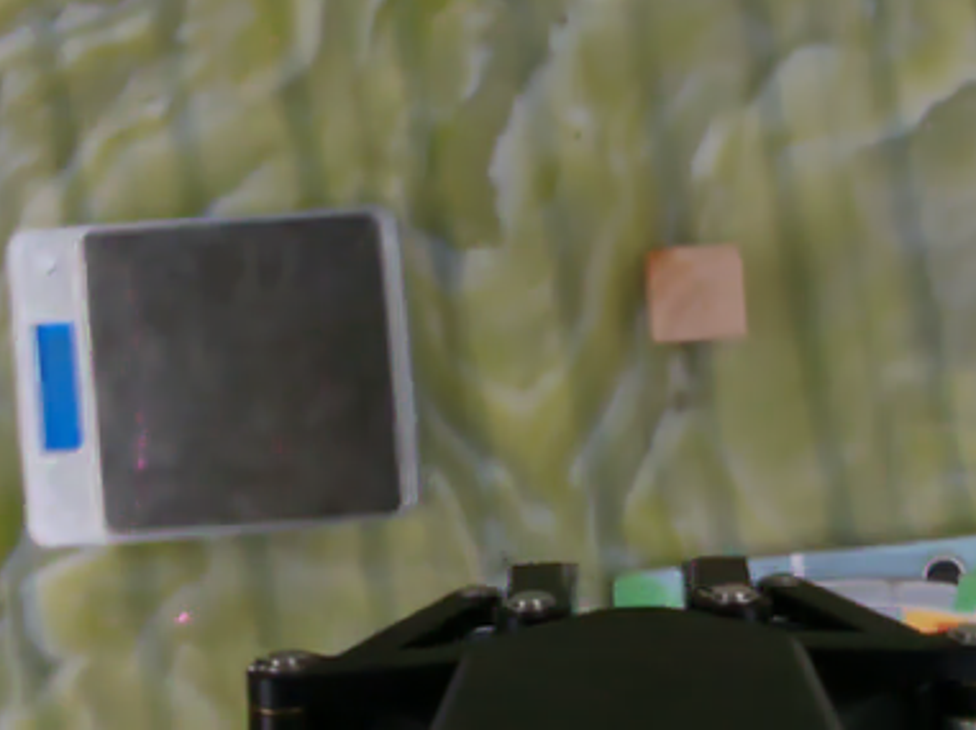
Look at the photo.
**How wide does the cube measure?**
roughly 0.032 m

